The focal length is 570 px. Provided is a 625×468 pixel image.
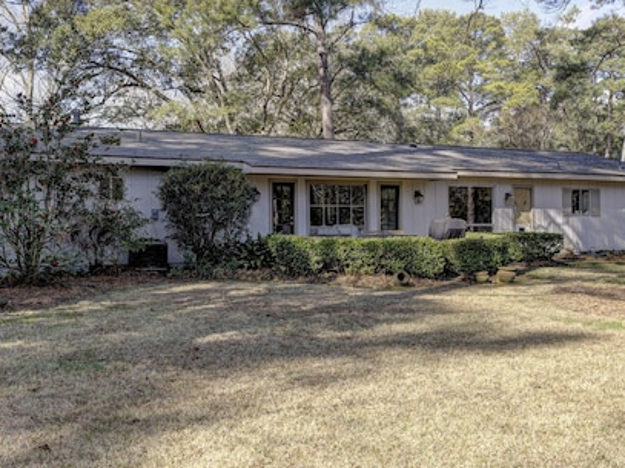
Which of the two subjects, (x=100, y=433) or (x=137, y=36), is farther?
(x=137, y=36)

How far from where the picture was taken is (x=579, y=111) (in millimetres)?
38310

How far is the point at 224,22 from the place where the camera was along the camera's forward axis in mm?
21063

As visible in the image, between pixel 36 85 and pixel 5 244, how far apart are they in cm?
1853

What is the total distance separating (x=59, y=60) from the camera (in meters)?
21.0

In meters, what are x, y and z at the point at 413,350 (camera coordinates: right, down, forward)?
(0.98, 1.13, 5.56)

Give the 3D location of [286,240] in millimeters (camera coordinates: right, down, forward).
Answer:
(-528, 119, 11356)

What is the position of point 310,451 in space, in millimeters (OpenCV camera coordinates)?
(-10, 1203, 3160)

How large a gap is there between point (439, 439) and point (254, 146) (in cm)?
1283

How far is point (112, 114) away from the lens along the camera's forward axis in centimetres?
2488

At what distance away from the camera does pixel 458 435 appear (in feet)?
11.3

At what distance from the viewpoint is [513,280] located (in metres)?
10.9

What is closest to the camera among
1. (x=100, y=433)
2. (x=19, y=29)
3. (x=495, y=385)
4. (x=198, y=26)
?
(x=100, y=433)

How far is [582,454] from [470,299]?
5653mm

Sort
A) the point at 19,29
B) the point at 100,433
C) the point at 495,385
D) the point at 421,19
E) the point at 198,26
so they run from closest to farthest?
the point at 100,433, the point at 495,385, the point at 19,29, the point at 198,26, the point at 421,19

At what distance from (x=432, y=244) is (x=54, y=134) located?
7162 mm

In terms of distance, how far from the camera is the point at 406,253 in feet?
35.5

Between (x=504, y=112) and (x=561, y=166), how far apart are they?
19407mm

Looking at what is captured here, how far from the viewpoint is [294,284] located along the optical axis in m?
10.2

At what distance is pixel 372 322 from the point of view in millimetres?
6907

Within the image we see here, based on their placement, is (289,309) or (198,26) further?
(198,26)

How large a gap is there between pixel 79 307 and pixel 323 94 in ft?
59.4

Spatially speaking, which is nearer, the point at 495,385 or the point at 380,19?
the point at 495,385
